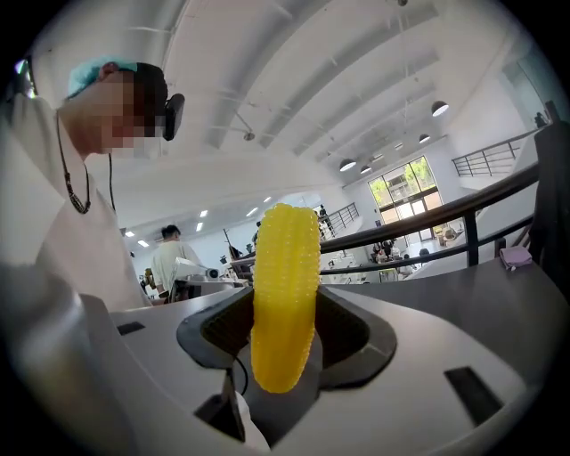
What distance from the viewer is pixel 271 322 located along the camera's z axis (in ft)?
0.256

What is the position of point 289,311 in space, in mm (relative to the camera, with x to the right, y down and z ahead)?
(3, 54, 78)

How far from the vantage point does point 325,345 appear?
70mm

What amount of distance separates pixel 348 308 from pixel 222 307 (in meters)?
0.065

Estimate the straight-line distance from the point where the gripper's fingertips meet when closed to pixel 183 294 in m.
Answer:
0.193

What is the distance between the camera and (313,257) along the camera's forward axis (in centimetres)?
8.5

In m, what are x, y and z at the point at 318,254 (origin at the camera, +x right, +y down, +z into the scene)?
(0.022, 0.019, 0.088)

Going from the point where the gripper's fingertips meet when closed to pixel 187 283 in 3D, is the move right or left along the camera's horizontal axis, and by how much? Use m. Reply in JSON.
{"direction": "left", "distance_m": 0.155}

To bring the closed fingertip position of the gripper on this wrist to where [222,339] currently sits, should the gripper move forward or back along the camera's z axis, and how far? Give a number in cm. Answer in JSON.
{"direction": "back", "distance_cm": 5.0}

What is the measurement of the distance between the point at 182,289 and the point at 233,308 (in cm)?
20.0

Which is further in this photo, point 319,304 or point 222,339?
point 319,304

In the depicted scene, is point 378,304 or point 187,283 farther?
point 187,283

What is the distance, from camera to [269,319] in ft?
0.257

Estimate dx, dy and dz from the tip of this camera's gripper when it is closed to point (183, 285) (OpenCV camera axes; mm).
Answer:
(-164, 46, 79)

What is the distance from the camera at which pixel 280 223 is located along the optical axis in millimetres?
87

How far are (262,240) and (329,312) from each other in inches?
2.42

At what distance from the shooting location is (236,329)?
2.63 inches

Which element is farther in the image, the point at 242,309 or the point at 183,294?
the point at 183,294

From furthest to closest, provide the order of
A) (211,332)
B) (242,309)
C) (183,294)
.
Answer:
(183,294), (242,309), (211,332)

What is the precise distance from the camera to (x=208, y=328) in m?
0.050

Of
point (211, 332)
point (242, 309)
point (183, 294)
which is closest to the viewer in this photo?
point (211, 332)

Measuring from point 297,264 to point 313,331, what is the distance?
0.056 m

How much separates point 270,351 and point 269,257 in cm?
7.1

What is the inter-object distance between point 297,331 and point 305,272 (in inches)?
1.71

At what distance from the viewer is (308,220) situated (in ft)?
0.296

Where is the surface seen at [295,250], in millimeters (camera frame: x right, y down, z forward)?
(6, 15, 84)

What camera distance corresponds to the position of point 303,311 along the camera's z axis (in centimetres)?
8.0
